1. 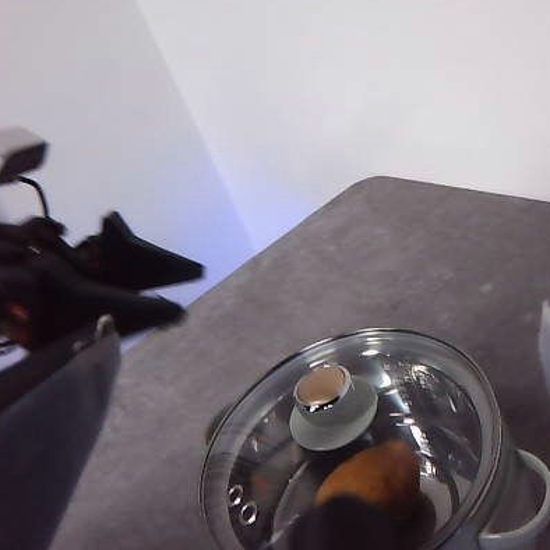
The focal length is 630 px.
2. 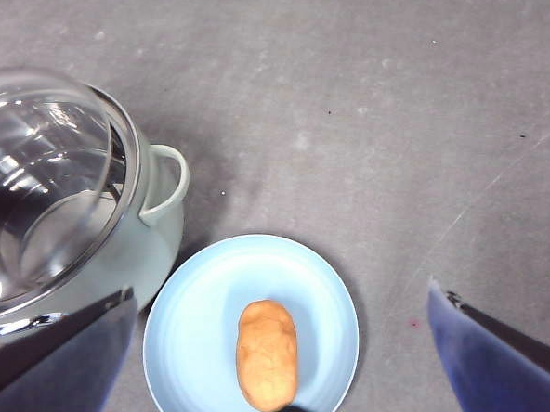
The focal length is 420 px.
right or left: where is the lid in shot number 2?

Left.

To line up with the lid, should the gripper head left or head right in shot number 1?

Right.

